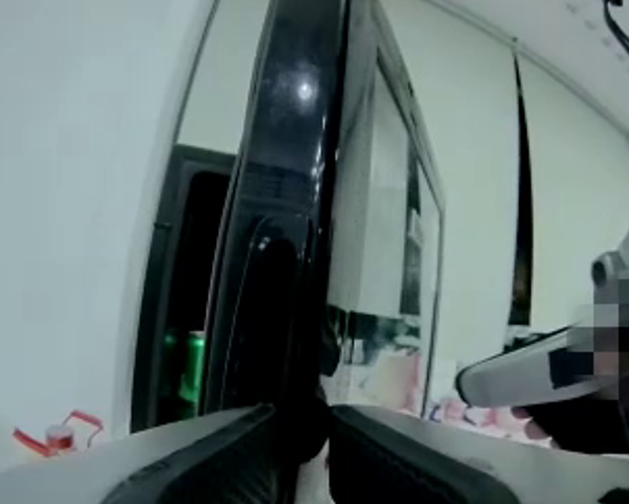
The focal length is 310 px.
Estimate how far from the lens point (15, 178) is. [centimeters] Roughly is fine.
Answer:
Close to 68 centimeters.
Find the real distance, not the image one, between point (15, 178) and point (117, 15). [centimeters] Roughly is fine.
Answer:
Best guess: 64 centimeters.
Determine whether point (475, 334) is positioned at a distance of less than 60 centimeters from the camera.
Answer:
no
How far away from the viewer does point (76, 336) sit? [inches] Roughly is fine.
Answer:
28 inches, roughly.
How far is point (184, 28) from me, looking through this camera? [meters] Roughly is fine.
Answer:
Depth: 0.90 meters.
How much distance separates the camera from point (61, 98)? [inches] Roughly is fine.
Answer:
It's 29 inches away.
